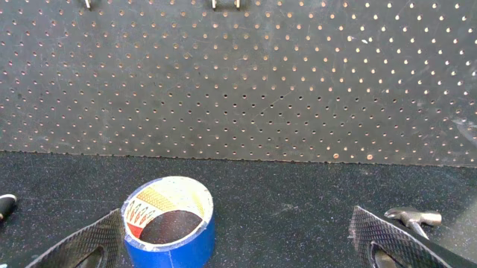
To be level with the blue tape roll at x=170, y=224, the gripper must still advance 12.2 centimetres.
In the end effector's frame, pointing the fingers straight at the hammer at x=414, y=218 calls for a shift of 19.4 centimetres right and 13.4 centimetres down.
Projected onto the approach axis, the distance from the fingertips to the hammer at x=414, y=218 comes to 12.4 centimetres.
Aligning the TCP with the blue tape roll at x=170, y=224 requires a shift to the left.
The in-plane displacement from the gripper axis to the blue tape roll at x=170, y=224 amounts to 7.9 centimetres left and 14.6 centimetres down.
